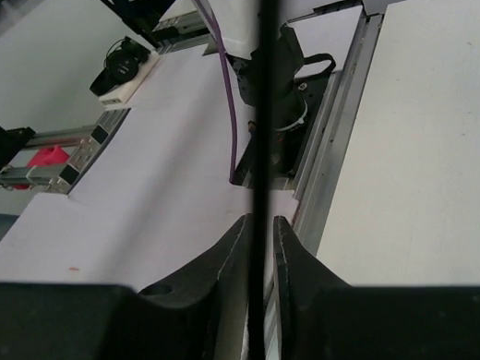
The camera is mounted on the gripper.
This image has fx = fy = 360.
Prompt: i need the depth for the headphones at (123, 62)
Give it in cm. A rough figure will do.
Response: 83 centimetres.

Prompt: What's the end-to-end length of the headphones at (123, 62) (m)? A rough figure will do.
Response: 0.16 metres.

